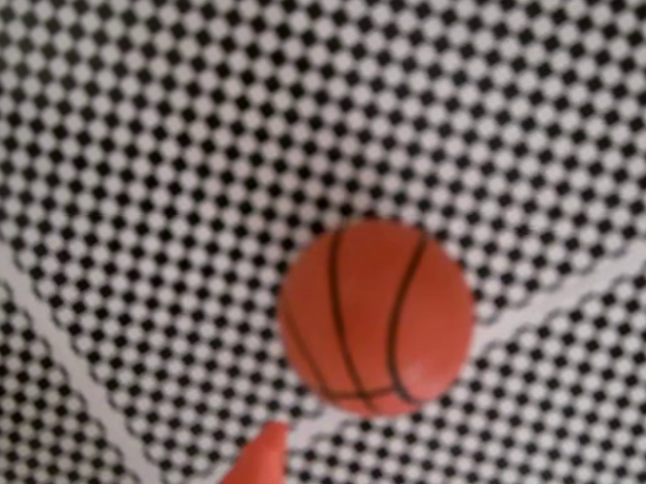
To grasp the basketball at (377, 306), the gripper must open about 6 centimetres.
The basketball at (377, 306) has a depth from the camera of 11 centimetres.
